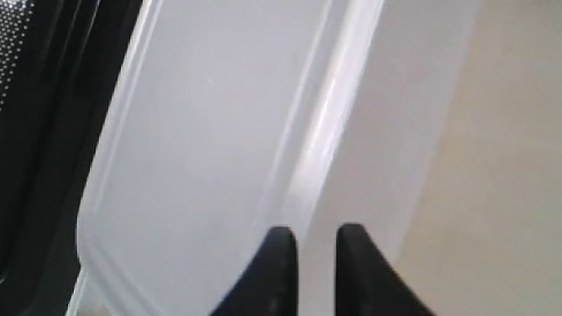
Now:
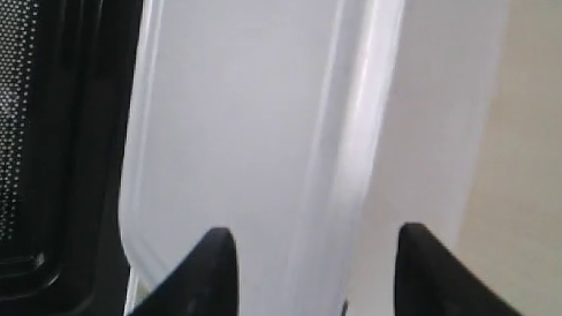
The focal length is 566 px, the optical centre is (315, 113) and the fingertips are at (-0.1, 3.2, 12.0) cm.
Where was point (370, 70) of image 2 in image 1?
[336, 90]
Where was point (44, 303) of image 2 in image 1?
out of view
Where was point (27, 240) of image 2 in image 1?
out of view
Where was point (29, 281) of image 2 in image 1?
out of view
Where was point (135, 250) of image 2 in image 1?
[87, 250]
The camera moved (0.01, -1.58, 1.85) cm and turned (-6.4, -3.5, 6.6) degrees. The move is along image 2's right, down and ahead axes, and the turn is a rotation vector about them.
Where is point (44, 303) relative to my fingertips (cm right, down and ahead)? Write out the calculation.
Same point in image 1: out of view, so can't triangulate
Estimated depth ≈ 32.4 cm
Right of the camera = (x - centre x) * depth / focal length = (44 - 315) * 32.4 / 566 = -15.5 cm
Down from the camera = (y - centre y) * depth / focal length = (303 - 113) * 32.4 / 566 = 10.9 cm
Offset = (right, down, depth) - fingertips = (-15.5, 10.9, 32.4) - (-0.1, 3.2, 12.0) = (-15.4, 7.7, 20.4) cm
If I closed now, would that point be between the fingertips? no
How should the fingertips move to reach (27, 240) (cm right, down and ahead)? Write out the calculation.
Same point in image 1: out of view, so can't triangulate
Estimated depth ≈ 32.4 cm
Right of the camera ≈ -16.3 cm
Down from the camera ≈ 7.2 cm
Offset = (right, down, depth) - fingertips = (-16.3, 7.2, 32.4) - (-0.1, 3.2, 12.0) = (-16.2, 4.0, 20.4) cm
If I closed now, would that point be between the fingertips? no
